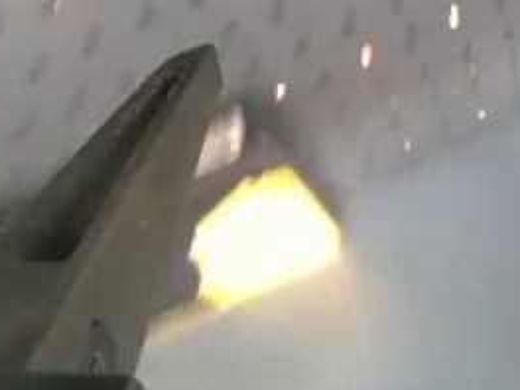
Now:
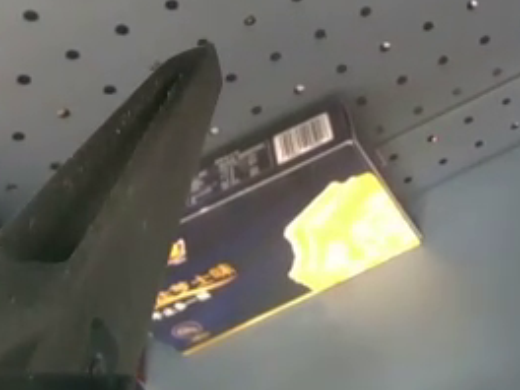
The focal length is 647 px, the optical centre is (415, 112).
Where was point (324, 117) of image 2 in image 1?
[237, 114]
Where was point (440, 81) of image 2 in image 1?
[364, 78]
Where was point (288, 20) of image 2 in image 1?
[195, 14]
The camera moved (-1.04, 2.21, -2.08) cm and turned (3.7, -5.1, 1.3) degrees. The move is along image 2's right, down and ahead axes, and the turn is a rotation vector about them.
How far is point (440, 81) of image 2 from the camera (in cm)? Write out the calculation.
Match in image 1: (364, 78)
Lens distortion: small
With the camera's turn undone = (364, 78) rotated by (-3.7, 5.1, -1.3) degrees = (421, 120)
Shift in y = 120 - 81 = 39 px
Pixels from centre = 120 - 112 = 8 px
Depth = (focal length · move down - pixels from centre · move ahead) / shift = (647 · 2.21 - 8 · (-2.08)) / 39 = (1429.87 - (-16.64)) / 39 = 1446.51 / 39 = 37.1 cm
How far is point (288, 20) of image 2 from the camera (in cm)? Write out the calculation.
Match in image 1: (195, 14)
Lens distortion: small
With the camera's turn undone = (195, 14) rotated by (-3.7, 5.1, -1.3) degrees = (257, 63)
Shift in y = 63 - 20 = 43 px
Pixels from centre = 63 - 112 = -49 px
Depth = (focal length · move down - pixels from centre · move ahead) / shift = (647 · 2.21 - (-49) · (-2.08)) / 43 = (1429.87 - 101.92) / 43 = 1327.95 / 43 = 30.9 cm
